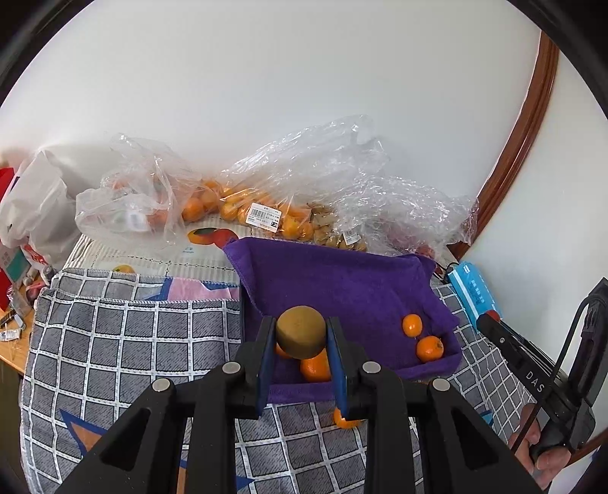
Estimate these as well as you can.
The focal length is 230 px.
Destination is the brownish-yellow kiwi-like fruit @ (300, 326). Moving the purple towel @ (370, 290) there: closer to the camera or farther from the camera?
closer
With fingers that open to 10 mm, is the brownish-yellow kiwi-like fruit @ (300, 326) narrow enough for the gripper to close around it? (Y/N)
N
